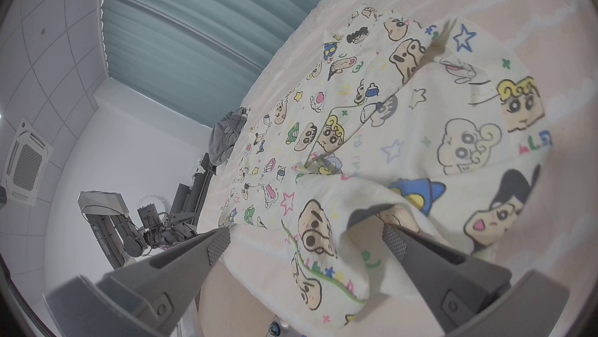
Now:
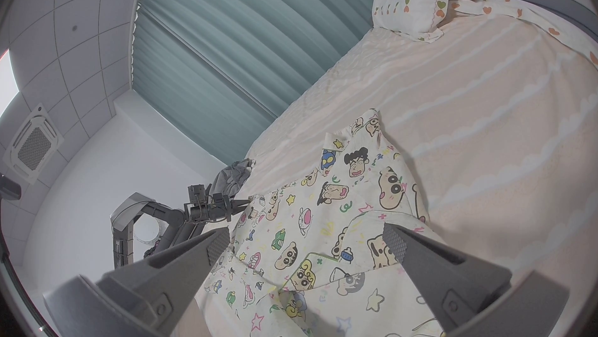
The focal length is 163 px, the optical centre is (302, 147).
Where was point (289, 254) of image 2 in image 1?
[308, 133]
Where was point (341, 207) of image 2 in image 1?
[353, 70]
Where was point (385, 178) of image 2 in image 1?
[389, 22]
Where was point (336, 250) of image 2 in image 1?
[359, 97]
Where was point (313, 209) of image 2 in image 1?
[324, 88]
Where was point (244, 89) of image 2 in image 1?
[226, 46]
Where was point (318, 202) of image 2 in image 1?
[329, 77]
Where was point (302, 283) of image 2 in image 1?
[331, 141]
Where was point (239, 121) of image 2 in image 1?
[225, 82]
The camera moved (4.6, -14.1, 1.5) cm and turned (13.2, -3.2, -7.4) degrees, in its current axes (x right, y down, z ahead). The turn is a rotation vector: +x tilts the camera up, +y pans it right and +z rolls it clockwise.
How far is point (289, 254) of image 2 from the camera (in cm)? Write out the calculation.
Match in image 1: (308, 133)
Lens distortion: too large to triangulate
Depth by eye ≈ 25.1 cm
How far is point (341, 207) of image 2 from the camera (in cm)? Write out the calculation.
Match in image 1: (353, 70)
Lens distortion: too large to triangulate
Depth by eye ≈ 23.3 cm
